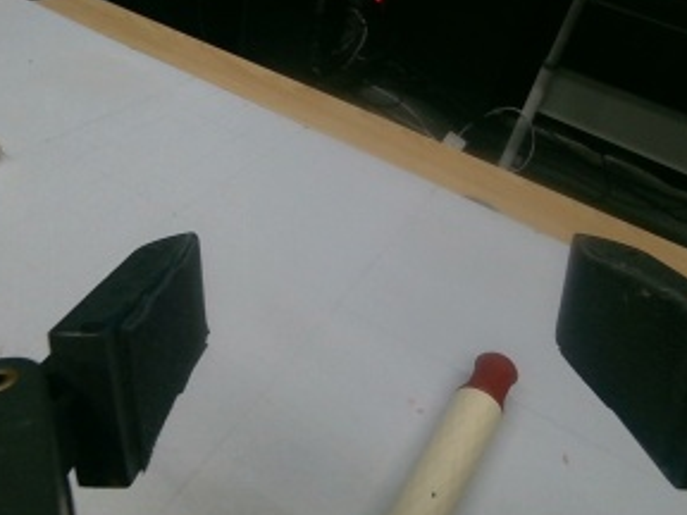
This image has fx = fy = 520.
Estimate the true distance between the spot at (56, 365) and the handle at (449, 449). 19.6 centimeters.
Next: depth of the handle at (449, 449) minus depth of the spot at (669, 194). -144.6 centimeters.
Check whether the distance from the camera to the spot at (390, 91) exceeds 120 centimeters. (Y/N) Y.
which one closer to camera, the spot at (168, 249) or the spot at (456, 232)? The spot at (168, 249).
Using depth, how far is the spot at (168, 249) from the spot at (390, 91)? 194.4 centimeters.
